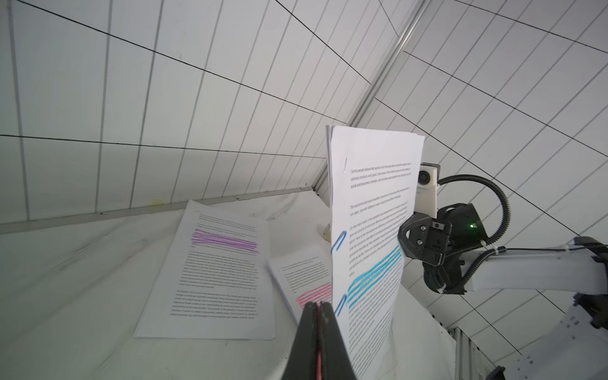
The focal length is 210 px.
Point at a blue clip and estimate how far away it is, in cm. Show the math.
Location: (343, 235)
Edge pixels: (331, 254), (345, 231)
Size in pixels = √((345 − 331)² + (254 − 231)²) = 27 px
Real size ≈ 2.1 cm
Distance from the camera = focal length × real size ÷ size in pixels = 210 × 2.1 ÷ 27 = 16.3 cm
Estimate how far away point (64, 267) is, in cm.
31.4
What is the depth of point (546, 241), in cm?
55.8
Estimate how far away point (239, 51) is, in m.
0.416
